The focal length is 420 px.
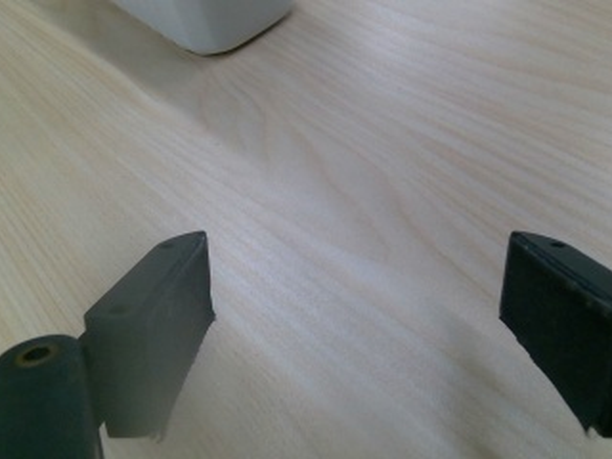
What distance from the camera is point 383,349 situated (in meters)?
0.125

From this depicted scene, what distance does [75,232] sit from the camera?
158 mm

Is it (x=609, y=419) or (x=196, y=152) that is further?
(x=196, y=152)

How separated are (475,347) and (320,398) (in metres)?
0.049

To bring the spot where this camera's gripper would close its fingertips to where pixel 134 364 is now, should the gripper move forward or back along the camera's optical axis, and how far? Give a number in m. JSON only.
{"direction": "back", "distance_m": 0.046}

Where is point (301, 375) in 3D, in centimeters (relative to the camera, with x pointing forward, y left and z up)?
(12.3, 0.1, -4.3)

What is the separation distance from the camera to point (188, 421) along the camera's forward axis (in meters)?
0.120

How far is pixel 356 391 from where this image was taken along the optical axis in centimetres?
12.0

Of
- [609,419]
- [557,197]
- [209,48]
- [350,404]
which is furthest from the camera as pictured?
[209,48]

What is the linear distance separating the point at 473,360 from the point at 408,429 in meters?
0.028

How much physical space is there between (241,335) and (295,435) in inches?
1.32

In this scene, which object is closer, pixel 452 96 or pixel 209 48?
pixel 452 96

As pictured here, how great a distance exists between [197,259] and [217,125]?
0.349 feet

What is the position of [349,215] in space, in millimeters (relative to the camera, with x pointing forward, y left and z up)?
(151, -16, 5)

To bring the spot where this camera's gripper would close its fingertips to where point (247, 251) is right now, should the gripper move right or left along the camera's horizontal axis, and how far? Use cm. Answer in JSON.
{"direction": "left", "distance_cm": 3.3}

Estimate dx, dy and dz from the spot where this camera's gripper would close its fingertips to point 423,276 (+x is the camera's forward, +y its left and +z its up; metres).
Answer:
(0.024, -0.026, -0.009)

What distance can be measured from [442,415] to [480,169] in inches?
3.58

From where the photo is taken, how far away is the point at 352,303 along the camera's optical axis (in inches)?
5.25

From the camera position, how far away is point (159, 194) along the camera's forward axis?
0.164 meters

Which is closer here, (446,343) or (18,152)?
(446,343)

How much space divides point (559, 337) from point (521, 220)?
0.252ft

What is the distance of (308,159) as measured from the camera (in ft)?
0.545

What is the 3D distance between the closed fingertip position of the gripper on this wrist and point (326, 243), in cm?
3.4

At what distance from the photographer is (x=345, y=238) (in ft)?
0.478

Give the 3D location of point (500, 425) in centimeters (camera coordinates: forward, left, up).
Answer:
(11.1, -5.3, -5.4)

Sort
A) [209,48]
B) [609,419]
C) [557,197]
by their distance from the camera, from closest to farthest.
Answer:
1. [609,419]
2. [557,197]
3. [209,48]

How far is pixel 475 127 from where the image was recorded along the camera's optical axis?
16.8 centimetres
